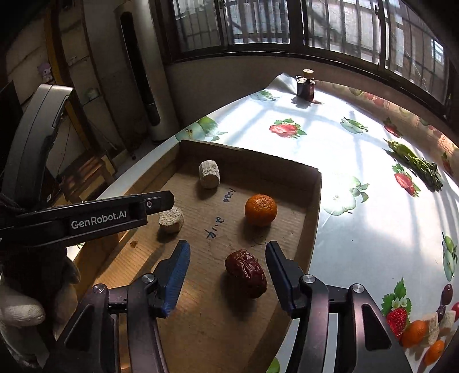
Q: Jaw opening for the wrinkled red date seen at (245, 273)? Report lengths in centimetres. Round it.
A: roughly 2 centimetres
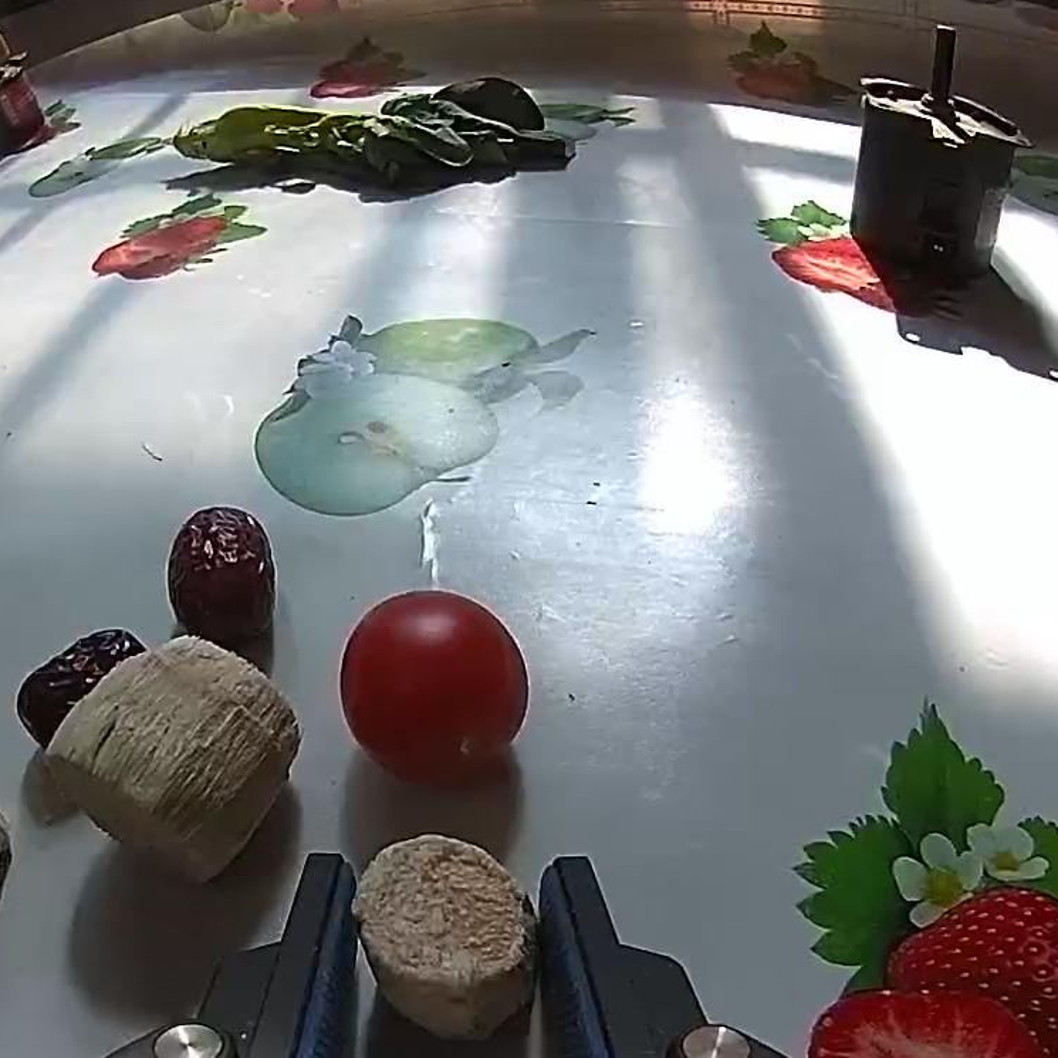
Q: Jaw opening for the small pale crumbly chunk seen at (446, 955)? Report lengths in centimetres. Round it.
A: roughly 2 centimetres
